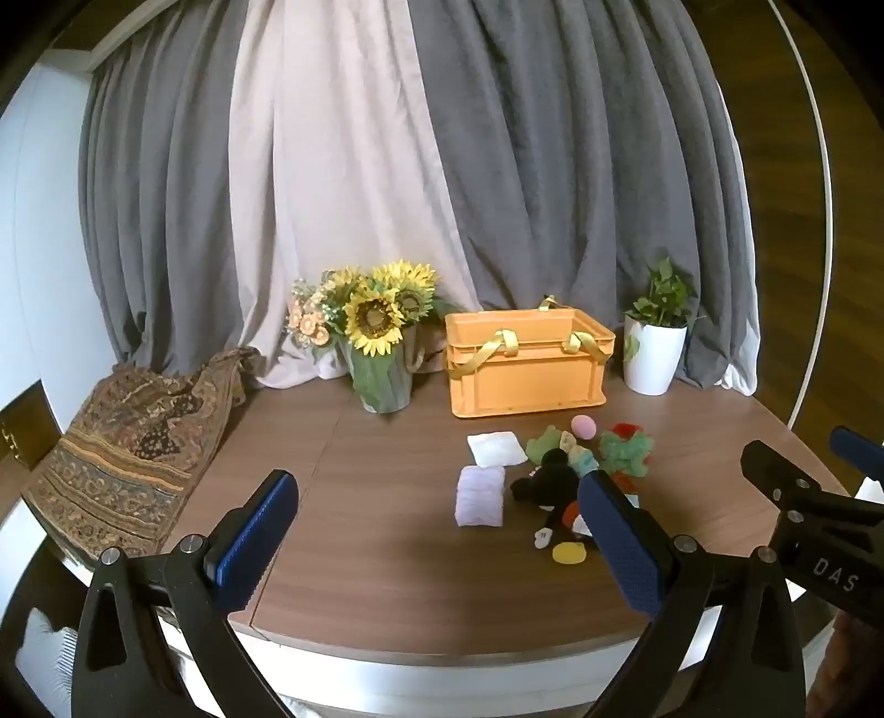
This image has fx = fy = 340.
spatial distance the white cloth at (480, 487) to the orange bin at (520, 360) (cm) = 24.2
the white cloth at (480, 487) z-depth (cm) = 38.7
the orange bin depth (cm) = 54.9
